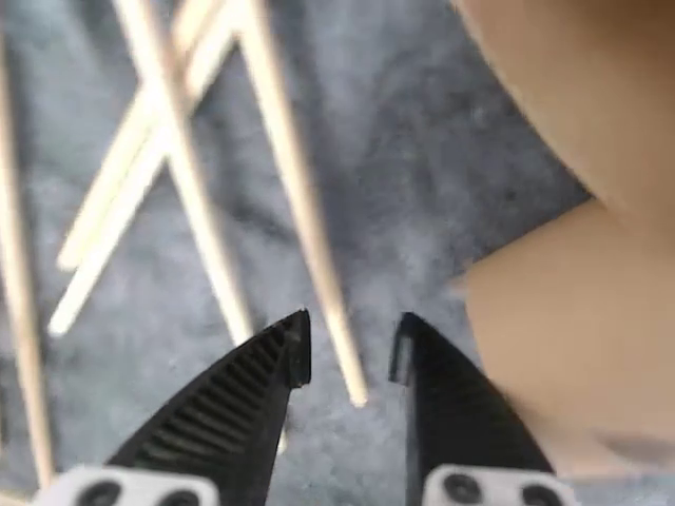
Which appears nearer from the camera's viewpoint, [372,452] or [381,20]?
[381,20]

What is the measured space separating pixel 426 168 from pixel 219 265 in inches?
2.34

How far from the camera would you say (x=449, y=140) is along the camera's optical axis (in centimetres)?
11.3

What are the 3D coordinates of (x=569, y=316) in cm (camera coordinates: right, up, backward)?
(4.3, -1.2, -9.3)

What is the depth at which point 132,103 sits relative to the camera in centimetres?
10.7

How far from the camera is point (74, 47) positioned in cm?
10.1

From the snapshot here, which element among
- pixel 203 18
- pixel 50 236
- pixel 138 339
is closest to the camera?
pixel 203 18

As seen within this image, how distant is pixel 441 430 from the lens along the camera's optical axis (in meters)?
0.088

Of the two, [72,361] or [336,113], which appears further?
[72,361]

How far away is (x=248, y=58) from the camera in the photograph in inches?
4.01

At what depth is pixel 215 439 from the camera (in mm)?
86

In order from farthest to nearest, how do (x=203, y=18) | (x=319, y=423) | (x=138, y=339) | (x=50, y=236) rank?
1. (x=319, y=423)
2. (x=138, y=339)
3. (x=50, y=236)
4. (x=203, y=18)

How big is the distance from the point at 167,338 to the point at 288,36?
9.6 centimetres

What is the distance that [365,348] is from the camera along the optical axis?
14.9 centimetres

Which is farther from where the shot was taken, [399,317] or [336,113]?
[399,317]

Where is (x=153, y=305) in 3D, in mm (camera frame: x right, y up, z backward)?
(-57, -15, -140)

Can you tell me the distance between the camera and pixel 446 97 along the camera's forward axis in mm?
108

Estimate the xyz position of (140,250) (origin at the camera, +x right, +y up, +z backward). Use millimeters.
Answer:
(-56, 1, -130)

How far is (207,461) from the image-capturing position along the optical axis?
0.081 metres

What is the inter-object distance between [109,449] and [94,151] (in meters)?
0.122

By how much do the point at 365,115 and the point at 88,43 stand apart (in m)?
0.061

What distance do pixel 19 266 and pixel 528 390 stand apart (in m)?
0.134

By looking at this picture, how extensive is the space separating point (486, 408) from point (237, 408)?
4.9 cm
